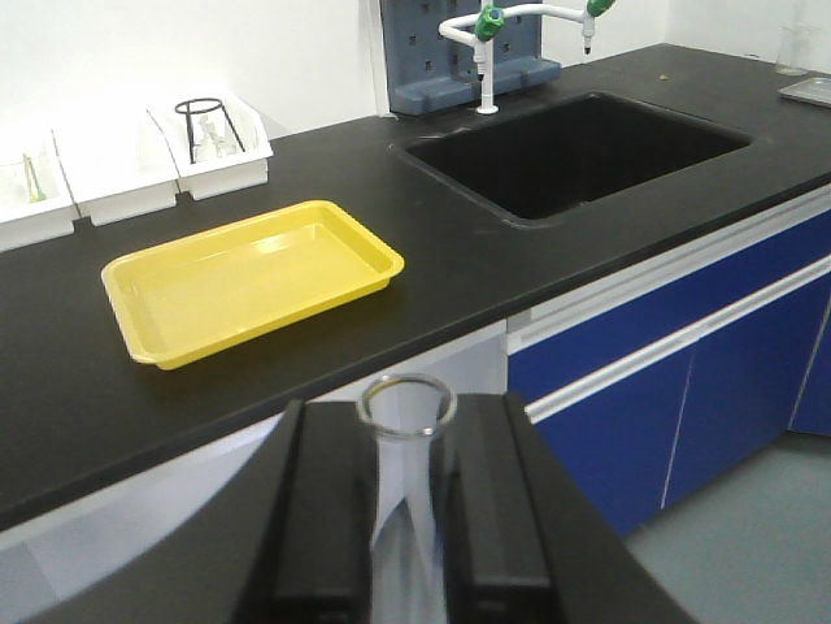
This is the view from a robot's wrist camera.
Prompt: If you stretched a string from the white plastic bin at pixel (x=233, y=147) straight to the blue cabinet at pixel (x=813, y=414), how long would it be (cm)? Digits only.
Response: 134.7

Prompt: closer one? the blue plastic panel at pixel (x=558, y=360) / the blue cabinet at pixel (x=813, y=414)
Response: blue plastic panel

